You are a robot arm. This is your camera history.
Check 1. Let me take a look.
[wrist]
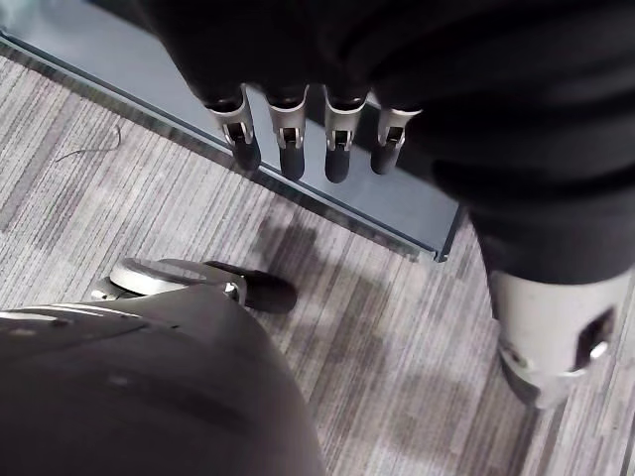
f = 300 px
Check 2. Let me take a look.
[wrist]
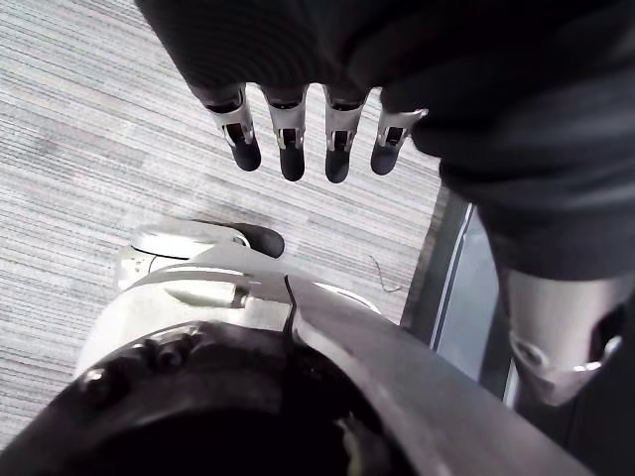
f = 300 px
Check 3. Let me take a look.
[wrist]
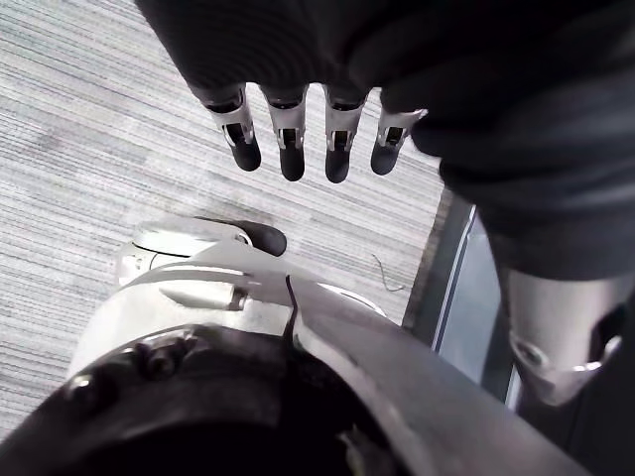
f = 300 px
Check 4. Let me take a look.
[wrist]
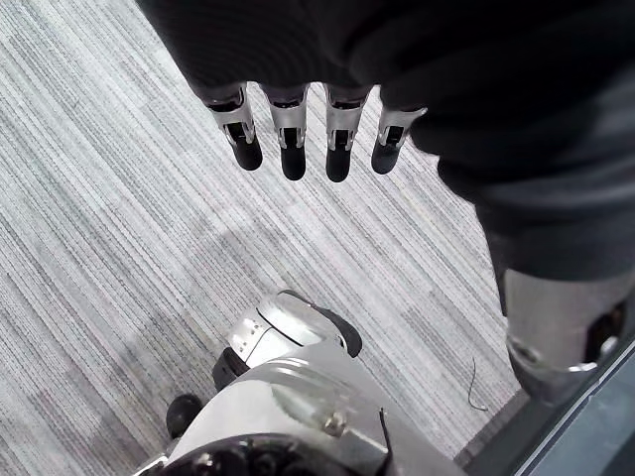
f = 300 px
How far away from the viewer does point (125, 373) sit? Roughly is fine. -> 0.54 m.
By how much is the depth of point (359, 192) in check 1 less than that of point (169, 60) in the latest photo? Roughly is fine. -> 0.15 m.
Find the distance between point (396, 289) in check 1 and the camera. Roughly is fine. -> 0.62 m.
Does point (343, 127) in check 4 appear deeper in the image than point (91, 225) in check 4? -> No.
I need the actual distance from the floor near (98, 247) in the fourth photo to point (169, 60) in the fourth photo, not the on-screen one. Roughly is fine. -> 0.41 m.
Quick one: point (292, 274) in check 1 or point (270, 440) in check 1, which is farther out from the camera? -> Point (292, 274) in check 1.
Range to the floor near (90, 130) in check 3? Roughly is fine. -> 0.52 m.
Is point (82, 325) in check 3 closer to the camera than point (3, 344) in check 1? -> No.
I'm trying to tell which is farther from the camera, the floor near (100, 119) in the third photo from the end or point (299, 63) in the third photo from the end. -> The floor near (100, 119) in the third photo from the end.
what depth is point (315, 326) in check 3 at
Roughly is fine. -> 0.09 m.
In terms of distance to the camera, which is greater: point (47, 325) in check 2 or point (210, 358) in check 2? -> Point (47, 325) in check 2.
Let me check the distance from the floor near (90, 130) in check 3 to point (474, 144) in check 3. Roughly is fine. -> 0.66 m.
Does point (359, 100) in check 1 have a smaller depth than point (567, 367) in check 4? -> No.
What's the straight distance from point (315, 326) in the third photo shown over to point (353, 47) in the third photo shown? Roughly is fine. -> 0.07 m.
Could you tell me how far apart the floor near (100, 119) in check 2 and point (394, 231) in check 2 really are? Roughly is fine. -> 0.59 m.
